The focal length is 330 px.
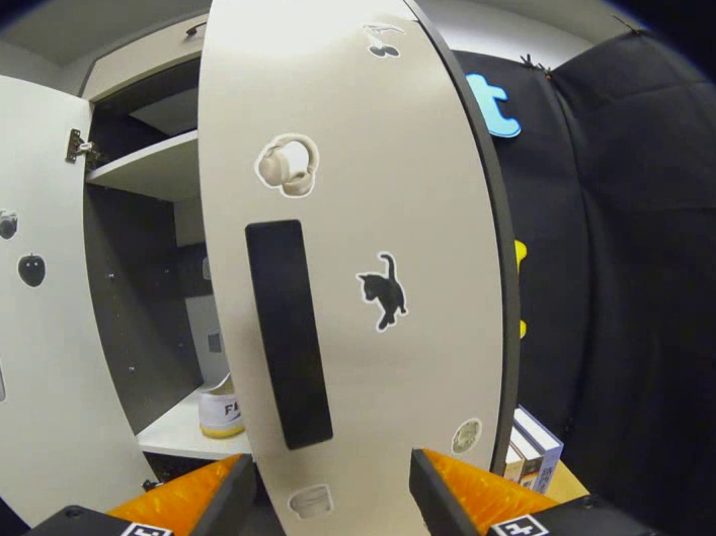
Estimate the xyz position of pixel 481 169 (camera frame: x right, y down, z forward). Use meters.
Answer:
(0.123, -0.114, 0.290)

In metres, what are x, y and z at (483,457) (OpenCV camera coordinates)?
(0.154, 0.239, 0.292)

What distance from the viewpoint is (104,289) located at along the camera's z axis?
0.352m

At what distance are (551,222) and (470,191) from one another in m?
0.689

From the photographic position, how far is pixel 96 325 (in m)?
0.318

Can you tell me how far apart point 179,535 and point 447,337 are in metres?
0.261

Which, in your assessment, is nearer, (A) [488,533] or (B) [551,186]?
(A) [488,533]

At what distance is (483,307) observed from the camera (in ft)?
0.940

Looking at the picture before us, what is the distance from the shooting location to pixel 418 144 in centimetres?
27.4

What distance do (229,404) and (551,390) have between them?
0.928 m

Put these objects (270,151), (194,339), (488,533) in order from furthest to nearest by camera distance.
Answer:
(194,339), (270,151), (488,533)

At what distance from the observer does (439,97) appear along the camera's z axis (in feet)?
0.930

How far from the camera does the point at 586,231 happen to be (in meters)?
0.814

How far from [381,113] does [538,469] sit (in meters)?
0.578

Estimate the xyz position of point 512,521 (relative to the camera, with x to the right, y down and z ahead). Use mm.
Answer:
(49, 80, 57)

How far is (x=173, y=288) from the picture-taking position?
0.545 meters

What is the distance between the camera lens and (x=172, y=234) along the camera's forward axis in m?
0.571

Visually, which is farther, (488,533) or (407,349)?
(407,349)

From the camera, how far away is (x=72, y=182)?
0.290 m

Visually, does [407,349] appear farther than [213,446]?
No

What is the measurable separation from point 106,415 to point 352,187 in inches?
16.53

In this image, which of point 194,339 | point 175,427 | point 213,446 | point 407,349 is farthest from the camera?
point 194,339

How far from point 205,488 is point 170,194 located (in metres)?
0.602
